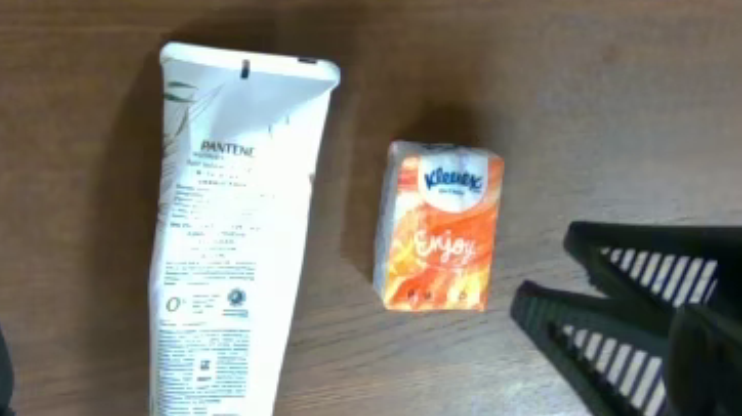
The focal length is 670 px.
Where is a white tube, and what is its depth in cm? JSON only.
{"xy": [246, 99], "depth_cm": 26.9}
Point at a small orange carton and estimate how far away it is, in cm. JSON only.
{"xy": [443, 177], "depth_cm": 29.9}
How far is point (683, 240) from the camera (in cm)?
26.2
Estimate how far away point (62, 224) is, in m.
0.285
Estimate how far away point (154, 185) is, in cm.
29.3
